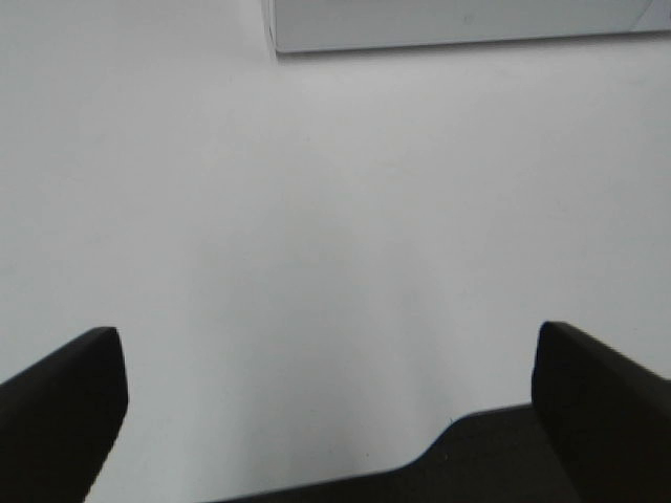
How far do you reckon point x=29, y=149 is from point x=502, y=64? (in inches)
15.6 in
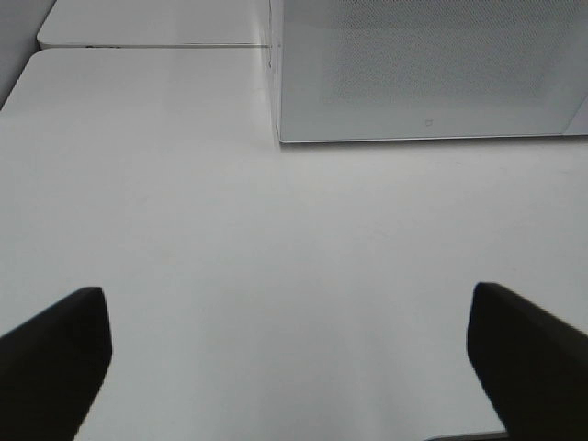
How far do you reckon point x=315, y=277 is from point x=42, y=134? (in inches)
14.7 in
